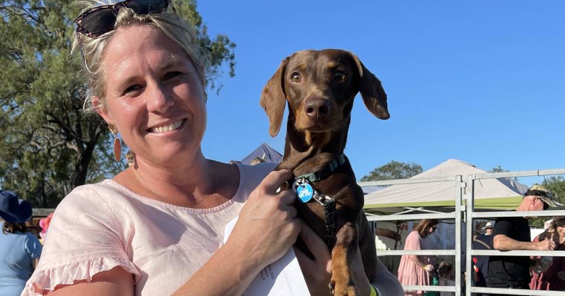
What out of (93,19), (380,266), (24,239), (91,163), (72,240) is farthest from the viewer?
(91,163)

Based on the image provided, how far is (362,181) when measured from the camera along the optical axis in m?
6.84

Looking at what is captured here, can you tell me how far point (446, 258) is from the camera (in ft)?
35.7

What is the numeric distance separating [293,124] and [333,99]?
18 centimetres

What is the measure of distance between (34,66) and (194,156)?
21.9 metres

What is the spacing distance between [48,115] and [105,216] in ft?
73.0

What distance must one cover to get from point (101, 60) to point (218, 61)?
22395mm

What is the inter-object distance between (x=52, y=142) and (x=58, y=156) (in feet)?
1.97

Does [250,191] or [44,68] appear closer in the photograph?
[250,191]

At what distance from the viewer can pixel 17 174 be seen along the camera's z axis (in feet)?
79.9

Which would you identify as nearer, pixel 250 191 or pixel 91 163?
pixel 250 191

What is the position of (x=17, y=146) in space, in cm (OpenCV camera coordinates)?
(-1023, -6, 2283)

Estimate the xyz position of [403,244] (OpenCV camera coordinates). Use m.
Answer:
(2.63, 2.10, 13.03)

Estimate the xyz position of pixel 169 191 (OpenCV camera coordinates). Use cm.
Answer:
(-36, 14, 188)

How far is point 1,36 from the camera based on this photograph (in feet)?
71.1

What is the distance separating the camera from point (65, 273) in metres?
1.54

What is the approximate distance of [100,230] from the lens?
1.64 m

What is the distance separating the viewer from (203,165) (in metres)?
2.00

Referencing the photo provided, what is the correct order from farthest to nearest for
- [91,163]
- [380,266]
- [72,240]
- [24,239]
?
[91,163], [24,239], [380,266], [72,240]

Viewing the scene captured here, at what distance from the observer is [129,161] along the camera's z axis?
2824mm

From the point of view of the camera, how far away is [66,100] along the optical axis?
21622mm

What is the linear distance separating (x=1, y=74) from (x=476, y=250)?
19786 millimetres

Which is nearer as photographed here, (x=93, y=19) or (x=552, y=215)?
(x=93, y=19)
